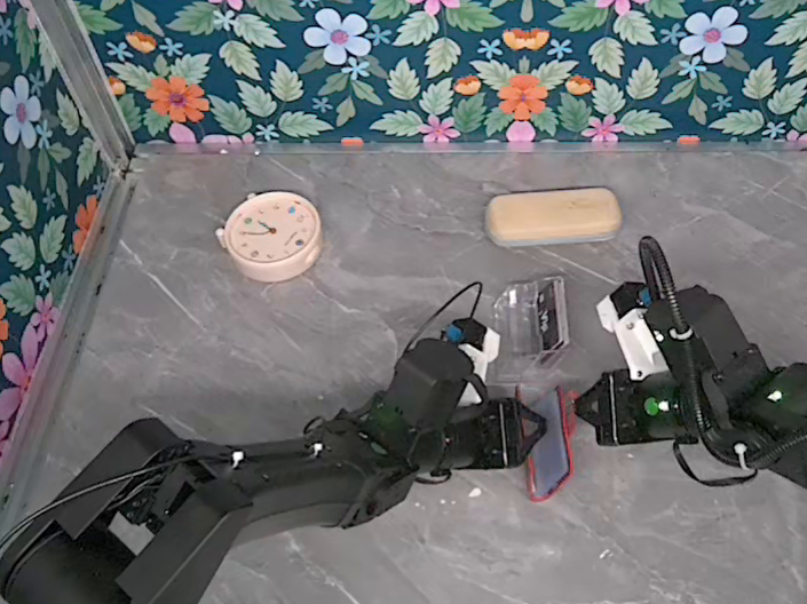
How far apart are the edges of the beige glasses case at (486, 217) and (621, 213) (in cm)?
17.7
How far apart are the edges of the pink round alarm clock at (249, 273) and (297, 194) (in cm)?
12.6
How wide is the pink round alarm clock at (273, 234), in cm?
15.2
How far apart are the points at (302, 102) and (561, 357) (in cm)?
53.9
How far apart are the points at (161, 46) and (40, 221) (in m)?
0.28
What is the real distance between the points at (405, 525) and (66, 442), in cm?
40.6
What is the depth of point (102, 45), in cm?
113.7
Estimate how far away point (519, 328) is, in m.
1.03
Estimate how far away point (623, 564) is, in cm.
86.5
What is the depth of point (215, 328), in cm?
105.1
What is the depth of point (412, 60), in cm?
115.7
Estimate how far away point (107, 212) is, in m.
1.23
